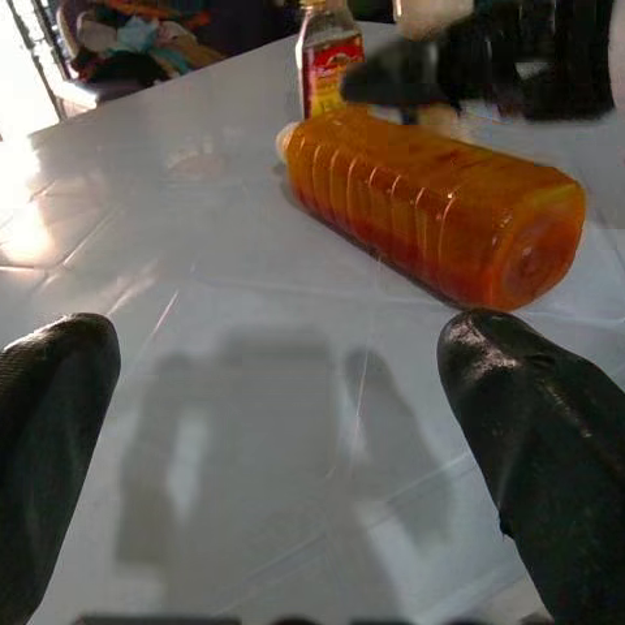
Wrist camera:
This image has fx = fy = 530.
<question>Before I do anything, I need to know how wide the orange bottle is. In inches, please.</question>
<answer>2.8</answer>
